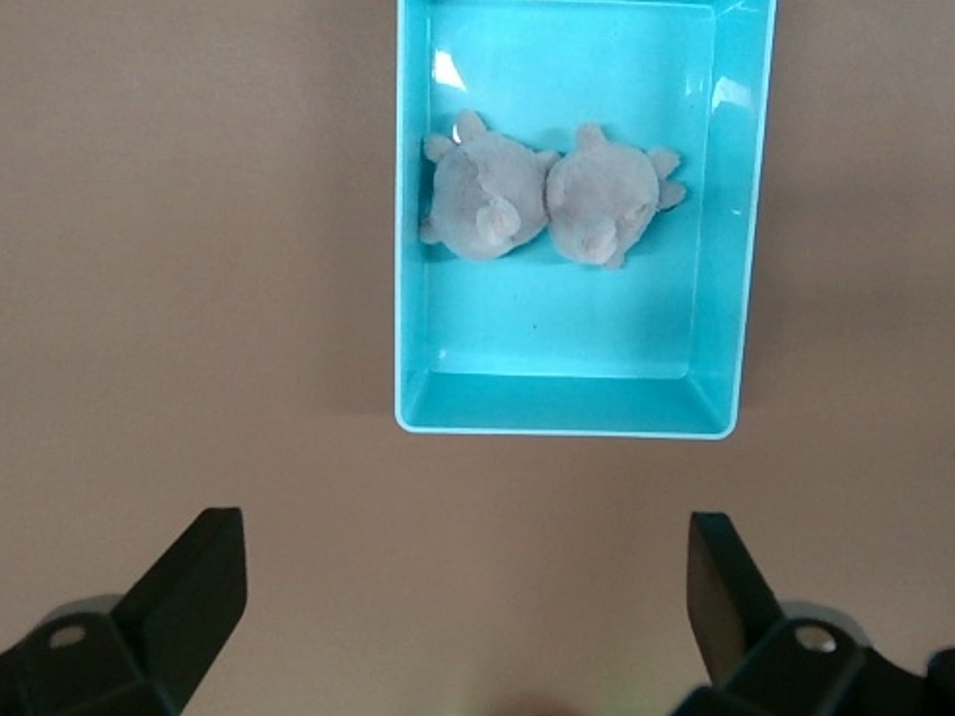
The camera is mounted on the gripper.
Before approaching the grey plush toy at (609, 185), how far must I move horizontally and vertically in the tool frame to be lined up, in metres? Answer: Right 0.077 metres; up 0.090 metres
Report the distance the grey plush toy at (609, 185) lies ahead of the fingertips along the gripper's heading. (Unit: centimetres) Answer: About 37.6 centimetres
